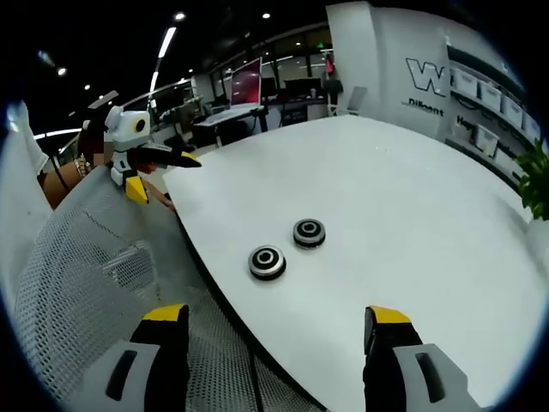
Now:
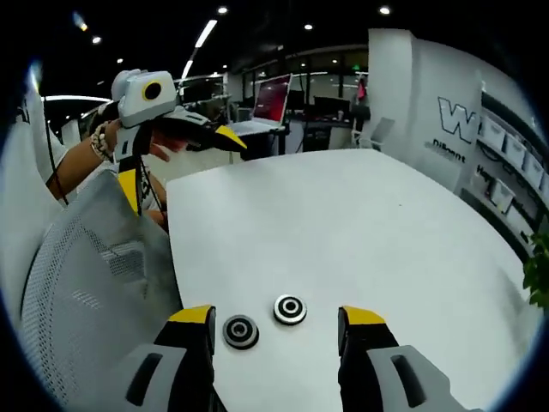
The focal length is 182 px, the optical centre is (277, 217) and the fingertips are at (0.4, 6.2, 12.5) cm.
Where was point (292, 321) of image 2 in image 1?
[314, 241]
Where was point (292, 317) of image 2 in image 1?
[312, 236]
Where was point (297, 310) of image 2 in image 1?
[316, 229]
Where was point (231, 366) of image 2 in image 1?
[259, 303]
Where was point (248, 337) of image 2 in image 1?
[275, 264]
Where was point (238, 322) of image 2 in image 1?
[264, 251]
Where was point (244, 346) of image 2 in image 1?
[271, 275]
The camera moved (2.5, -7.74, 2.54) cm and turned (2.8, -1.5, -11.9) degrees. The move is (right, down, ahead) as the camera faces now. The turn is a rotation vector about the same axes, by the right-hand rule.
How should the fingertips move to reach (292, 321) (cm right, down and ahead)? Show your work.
Same point in image 1: (314, 241)
Lens distortion: too large to triangulate
Depth ≈ 19.5 cm
Right of the camera ≈ 1.9 cm
Down from the camera ≈ 12.7 cm
From the fingertips = (right, down, depth) − fingertips = (1.9, 12.7, 19.5) − (0.4, 6.2, 12.5) = (1.5, 6.5, 7.0) cm
Between the fingers? no
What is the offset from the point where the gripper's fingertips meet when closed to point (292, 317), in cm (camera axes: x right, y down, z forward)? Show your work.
Same point in image 1: (312, 236)
Lens distortion: too large to triangulate
Depth ≈ 19.9 cm
Right of the camera ≈ 1.8 cm
Down from the camera ≈ 12.3 cm
From the fingertips = (right, down, depth) − fingertips = (1.8, 12.3, 19.9) − (0.4, 6.2, 12.5) = (1.4, 6.1, 7.4) cm
Between the fingers? no
